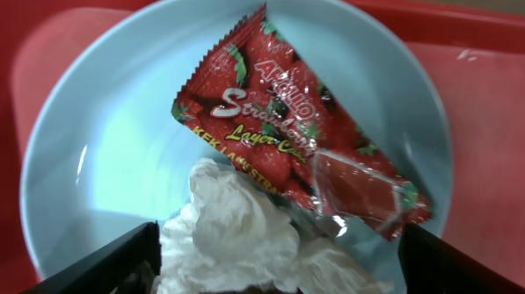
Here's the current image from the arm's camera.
forward end effector travel left to the plate located at (x=112, y=154) ... 3.6 centimeters
offset from gripper axis to the tray located at (x=489, y=53) ... right by 11.1 centimeters, then up by 4.6 centimeters
sideways offset of the plate located at (x=112, y=154) from fingertips ... left by 7.3 centimeters
vertical error from the gripper's centerline to the plate located at (x=112, y=154), wrist view ... up by 1.1 centimeters
fingertips to the tray located at (x=489, y=53) along approach axis ... 8.5 centimeters
